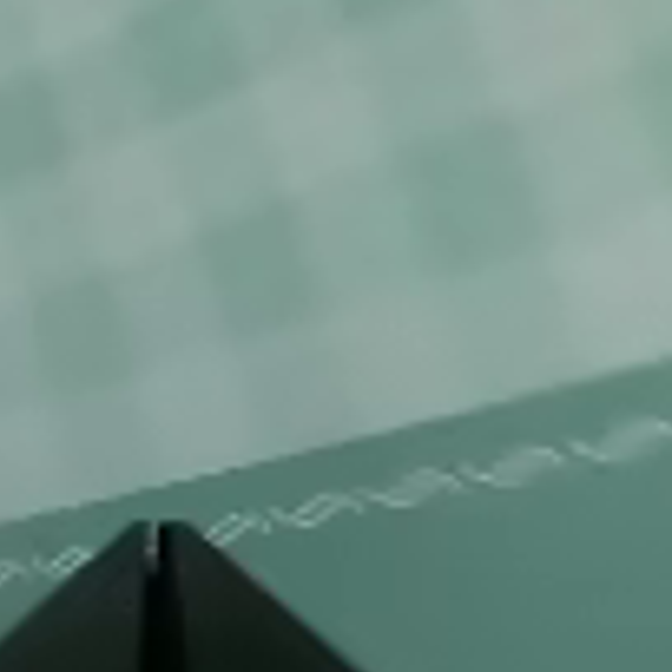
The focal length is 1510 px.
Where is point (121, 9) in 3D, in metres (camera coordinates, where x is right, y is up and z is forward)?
(-0.074, 0.114, 0.517)

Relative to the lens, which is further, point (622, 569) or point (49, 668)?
point (622, 569)

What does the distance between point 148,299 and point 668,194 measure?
18.1 cm

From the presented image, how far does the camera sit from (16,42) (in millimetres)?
538

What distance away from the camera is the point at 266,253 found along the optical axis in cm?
50.1

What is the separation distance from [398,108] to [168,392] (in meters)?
0.129

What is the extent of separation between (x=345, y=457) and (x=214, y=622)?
33.3 cm

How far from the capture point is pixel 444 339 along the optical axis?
1.555 feet

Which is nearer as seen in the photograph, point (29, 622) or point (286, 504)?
point (29, 622)

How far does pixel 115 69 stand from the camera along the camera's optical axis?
52.0 centimetres

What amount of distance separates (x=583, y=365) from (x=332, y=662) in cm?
31.1

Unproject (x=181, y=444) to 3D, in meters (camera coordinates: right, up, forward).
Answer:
(-0.053, -0.038, 0.522)

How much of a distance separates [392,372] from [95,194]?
0.421 ft

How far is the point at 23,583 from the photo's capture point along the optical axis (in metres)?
0.558

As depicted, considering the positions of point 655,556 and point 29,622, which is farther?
point 655,556

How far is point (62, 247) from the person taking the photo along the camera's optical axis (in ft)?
1.766

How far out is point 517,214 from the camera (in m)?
0.460

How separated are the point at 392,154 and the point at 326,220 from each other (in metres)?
0.031

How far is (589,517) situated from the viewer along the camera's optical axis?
17.97 inches

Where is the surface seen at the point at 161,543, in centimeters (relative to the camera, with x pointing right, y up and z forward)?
(-2.2, -2.6, 18.7)

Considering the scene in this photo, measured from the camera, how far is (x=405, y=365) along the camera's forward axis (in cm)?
48.1
